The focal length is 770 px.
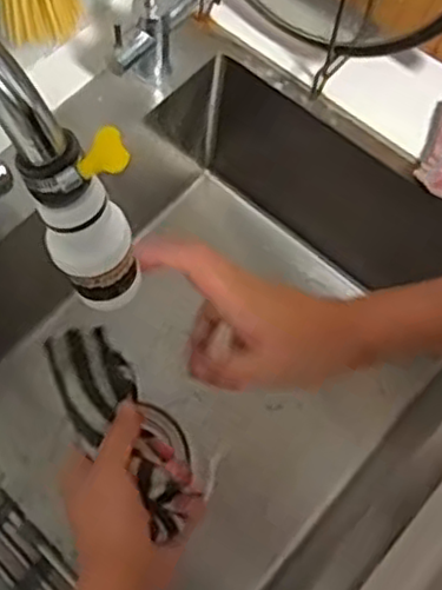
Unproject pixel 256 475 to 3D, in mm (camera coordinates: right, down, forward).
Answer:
(38, 213, 972)

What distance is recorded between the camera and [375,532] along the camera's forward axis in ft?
2.047

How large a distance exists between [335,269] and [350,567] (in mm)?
337

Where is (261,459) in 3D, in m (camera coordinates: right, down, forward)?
(0.044, 0.194, 0.971)

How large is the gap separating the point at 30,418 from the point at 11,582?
0.672 feet

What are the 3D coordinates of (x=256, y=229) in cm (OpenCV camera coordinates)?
(3.8, -7.7, 88.6)

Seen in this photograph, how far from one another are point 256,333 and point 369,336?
0.210ft

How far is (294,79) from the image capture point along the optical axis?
0.735 metres

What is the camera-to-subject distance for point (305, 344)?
1.506 ft

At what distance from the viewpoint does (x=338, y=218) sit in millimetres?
865

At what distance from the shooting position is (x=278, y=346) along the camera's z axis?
1.514 feet

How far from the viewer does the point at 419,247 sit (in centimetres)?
82.6

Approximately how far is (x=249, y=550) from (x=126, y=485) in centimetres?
55.8

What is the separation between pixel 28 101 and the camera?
333 mm

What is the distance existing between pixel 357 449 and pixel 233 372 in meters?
0.543

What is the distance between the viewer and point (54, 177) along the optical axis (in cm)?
34.2

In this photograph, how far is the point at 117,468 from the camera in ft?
1.504

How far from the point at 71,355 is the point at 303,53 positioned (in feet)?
1.332
